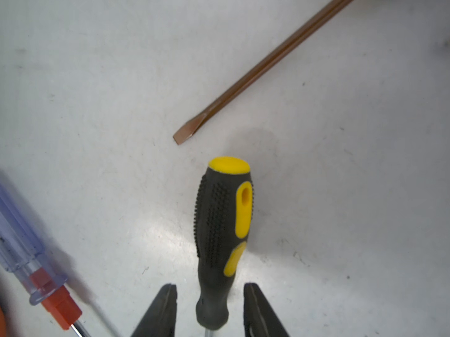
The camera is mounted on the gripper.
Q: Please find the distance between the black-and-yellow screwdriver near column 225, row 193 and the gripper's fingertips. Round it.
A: It's 2 in.
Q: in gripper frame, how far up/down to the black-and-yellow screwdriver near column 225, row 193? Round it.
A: Shift 2 in up.
